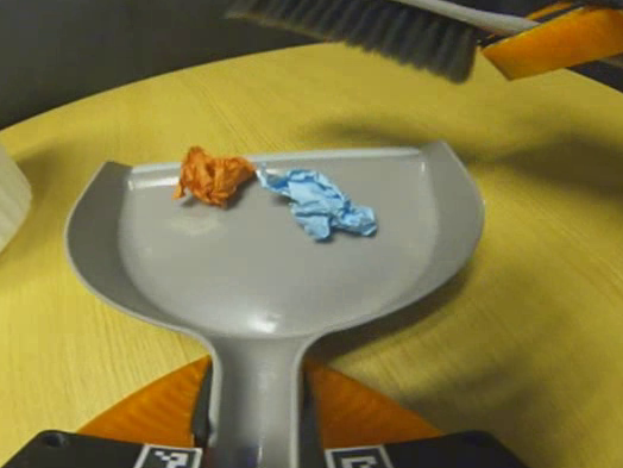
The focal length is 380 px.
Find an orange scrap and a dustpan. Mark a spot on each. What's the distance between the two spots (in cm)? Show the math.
Orange scrap: at (211, 174), depth ≈ 21.6 cm
Dustpan: at (268, 242), depth ≈ 20.2 cm
Gap across the image ≈ 5.6 cm
Depth gap = 21.6 - 20.2 = 1.4 cm
Straight-line distance = sqrt(gap across the image^2 + depth gap^2) = sqrt(5.6^2 + 1.4^2) = 5.8 cm
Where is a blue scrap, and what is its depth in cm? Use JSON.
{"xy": [327, 204], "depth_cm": 20.0}
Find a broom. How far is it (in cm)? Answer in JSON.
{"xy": [362, 20], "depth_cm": 16.4}
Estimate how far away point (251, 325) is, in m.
0.169
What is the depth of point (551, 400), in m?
0.122
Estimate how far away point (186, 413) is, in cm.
9.7
